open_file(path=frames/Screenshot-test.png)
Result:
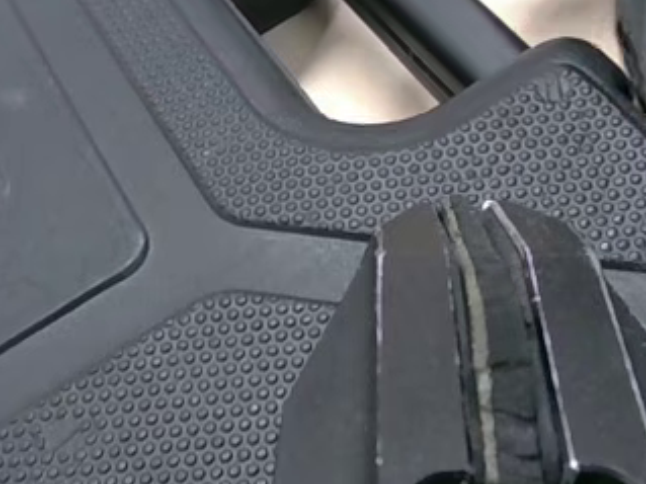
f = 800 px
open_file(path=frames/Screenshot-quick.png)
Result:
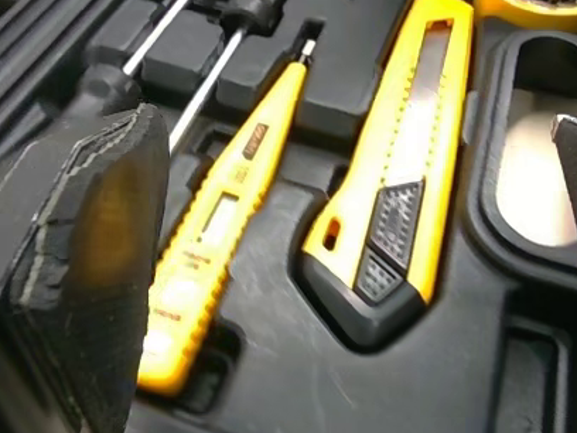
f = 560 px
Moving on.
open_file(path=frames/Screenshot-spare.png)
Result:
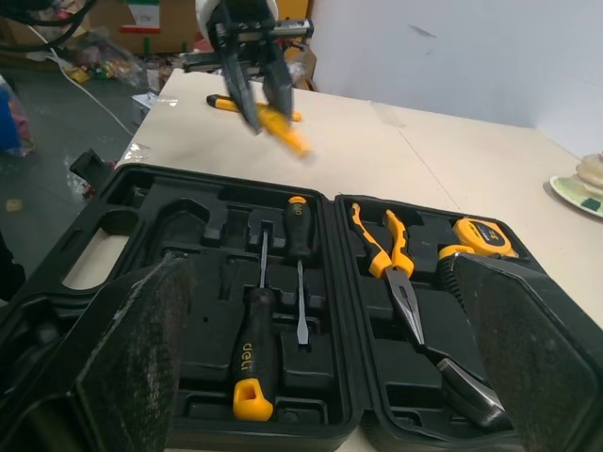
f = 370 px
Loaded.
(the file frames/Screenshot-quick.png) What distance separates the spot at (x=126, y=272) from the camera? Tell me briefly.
Depth: 77 mm.
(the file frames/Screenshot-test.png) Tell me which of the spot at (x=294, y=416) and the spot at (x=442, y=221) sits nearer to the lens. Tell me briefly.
The spot at (x=294, y=416) is in front.
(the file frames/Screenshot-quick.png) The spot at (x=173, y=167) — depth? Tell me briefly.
173 mm.
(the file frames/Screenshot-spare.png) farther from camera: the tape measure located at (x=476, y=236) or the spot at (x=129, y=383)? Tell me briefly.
It would be the tape measure located at (x=476, y=236).
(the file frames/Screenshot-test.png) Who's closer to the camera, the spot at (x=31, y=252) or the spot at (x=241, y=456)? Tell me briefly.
The nearer one is the spot at (x=241, y=456).
